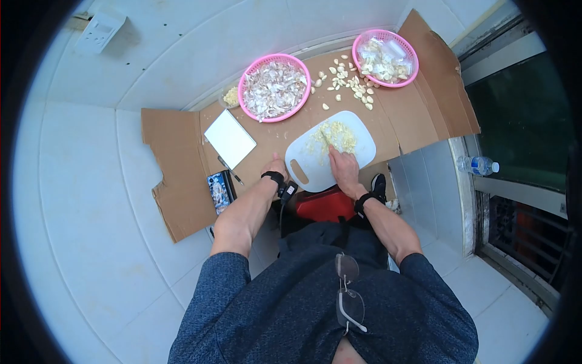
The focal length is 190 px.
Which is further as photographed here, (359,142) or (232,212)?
(359,142)

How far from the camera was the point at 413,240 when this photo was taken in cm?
36.2

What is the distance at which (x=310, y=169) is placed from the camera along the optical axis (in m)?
0.658

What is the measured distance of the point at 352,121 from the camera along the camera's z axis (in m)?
0.607

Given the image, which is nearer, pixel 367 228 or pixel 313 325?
pixel 313 325

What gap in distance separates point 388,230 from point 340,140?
348 millimetres

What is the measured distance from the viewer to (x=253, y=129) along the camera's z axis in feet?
2.166

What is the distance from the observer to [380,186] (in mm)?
1311

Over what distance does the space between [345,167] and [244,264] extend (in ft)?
1.353

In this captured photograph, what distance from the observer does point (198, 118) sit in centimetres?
67.0

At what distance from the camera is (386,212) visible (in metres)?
0.438

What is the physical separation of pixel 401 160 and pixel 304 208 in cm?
72.6

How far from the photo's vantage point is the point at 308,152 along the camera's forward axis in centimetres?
64.5

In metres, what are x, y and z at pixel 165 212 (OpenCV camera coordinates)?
(-0.412, 0.076, 0.474)

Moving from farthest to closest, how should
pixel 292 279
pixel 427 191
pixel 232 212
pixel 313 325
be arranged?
pixel 427 191 > pixel 232 212 > pixel 292 279 > pixel 313 325

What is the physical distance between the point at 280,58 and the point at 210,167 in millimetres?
499

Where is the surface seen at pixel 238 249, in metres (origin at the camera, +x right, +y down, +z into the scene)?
(-0.098, 0.103, 0.289)

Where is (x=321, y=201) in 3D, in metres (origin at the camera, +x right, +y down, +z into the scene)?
(0.137, 0.078, 1.029)

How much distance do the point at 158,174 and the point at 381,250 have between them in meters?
0.735

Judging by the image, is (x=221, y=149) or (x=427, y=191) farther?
(x=427, y=191)

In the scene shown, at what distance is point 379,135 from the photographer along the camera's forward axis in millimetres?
610

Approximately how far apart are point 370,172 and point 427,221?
0.644 meters

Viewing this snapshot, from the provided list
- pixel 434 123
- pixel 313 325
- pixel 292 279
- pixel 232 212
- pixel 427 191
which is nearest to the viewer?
pixel 313 325
